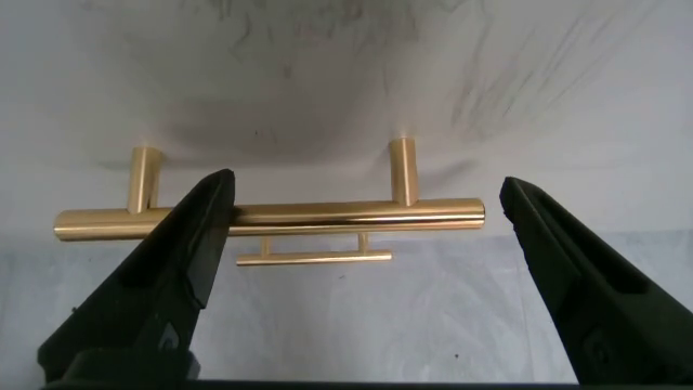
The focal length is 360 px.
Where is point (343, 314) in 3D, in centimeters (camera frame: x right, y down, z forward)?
(0.0, 16.8, 50.0)

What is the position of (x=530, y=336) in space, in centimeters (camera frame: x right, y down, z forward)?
(26.3, 19.9, 49.7)

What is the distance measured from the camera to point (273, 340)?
1.611 ft

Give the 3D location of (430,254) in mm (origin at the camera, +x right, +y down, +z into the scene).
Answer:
(128, 87, 524)

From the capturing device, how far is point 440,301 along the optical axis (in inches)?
19.94

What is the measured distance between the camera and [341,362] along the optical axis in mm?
485

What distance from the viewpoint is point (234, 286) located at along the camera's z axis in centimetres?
50.9

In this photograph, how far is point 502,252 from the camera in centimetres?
52.7

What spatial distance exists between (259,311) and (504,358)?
34.8 cm

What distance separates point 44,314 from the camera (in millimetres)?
505

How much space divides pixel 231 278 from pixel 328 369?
0.612 ft

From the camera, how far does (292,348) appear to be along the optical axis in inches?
19.24

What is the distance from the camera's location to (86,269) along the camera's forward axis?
0.51 m

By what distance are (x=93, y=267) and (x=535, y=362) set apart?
2.099 feet

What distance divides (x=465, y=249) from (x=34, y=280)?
63.3cm

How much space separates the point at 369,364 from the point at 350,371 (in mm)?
28

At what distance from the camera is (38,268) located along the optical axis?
1.686 feet

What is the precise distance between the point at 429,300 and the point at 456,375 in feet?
0.33
